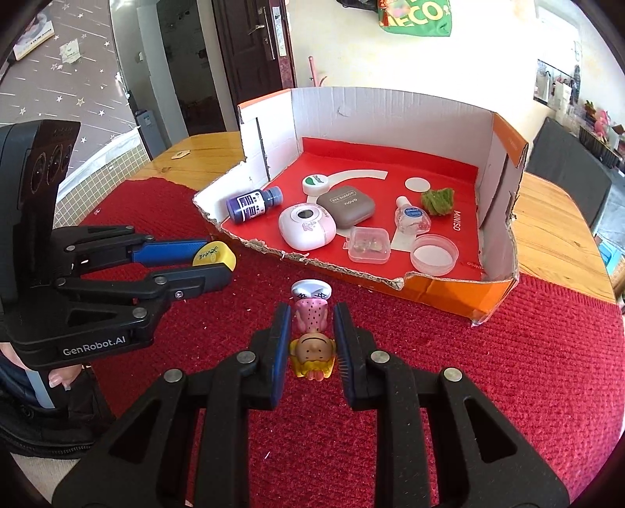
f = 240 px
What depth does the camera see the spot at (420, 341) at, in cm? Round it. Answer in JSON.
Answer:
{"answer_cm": 14}
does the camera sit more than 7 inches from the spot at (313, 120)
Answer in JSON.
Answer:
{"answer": true}
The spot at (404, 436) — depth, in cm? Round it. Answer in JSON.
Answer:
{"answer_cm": 4}
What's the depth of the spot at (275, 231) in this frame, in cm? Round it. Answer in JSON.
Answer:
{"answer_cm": 23}
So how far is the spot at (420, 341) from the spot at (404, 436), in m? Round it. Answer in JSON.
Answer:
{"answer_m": 0.11}
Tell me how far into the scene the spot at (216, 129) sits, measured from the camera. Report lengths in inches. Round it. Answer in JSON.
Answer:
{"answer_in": 116}
